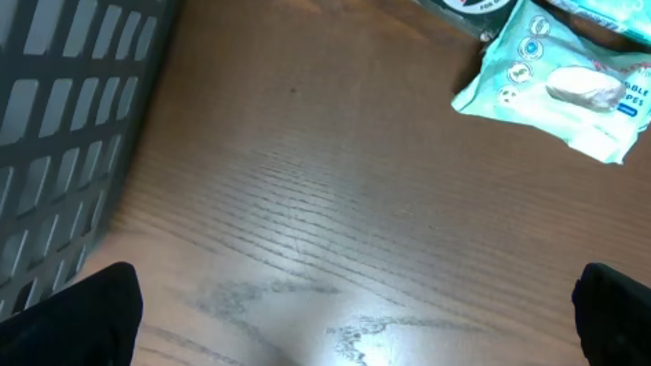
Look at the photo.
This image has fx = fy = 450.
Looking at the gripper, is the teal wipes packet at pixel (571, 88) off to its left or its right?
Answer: Right
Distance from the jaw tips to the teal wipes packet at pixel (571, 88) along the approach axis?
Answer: 0.184 metres
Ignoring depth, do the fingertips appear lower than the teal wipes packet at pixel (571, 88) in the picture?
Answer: Yes
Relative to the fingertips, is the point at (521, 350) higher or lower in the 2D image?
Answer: Lower
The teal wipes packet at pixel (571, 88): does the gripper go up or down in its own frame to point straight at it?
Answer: Down
